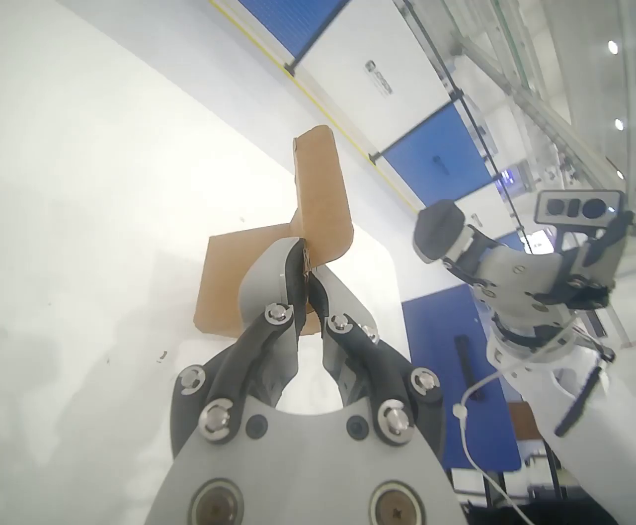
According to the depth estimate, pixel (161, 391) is two hundred ten millimetres from the camera.
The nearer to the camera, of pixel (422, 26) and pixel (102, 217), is pixel (102, 217).
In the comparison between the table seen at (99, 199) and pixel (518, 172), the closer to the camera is the table seen at (99, 199).
